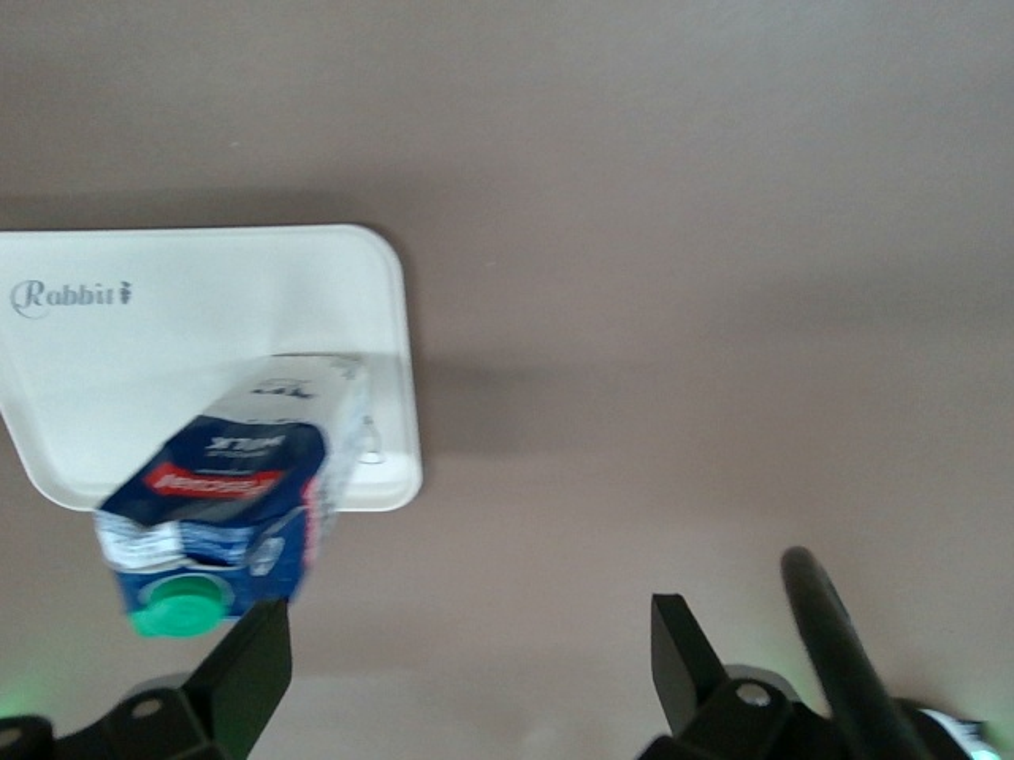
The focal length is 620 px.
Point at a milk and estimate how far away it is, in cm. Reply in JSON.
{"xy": [221, 509], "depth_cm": 25.5}
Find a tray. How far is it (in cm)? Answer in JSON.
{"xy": [190, 315], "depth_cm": 41.2}
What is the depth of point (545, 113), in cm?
36.0
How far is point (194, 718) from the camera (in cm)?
10.2
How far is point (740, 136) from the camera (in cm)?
36.3
